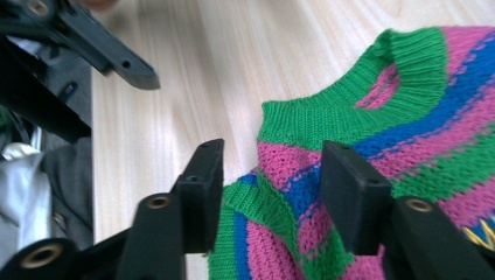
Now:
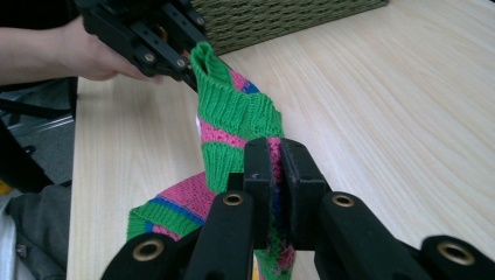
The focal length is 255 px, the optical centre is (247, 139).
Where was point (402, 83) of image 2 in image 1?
out of view
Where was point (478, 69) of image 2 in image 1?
out of view
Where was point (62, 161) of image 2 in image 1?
hidden
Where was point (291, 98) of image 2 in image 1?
[457, 19]
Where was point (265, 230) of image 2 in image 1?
on the gripper
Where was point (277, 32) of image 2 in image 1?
out of view
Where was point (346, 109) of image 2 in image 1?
out of view
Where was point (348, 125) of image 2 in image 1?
out of view
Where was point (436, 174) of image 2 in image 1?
out of view
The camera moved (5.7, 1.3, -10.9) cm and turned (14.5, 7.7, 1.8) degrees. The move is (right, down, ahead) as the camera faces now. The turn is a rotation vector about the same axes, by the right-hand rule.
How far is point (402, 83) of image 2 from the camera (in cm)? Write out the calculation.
Same point in image 1: out of view, so can't triangulate
Depth by eye ≈ 29.5 cm
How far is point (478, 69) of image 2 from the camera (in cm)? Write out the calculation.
Same point in image 1: out of view, so can't triangulate
Depth by eye ≈ 29.4 cm
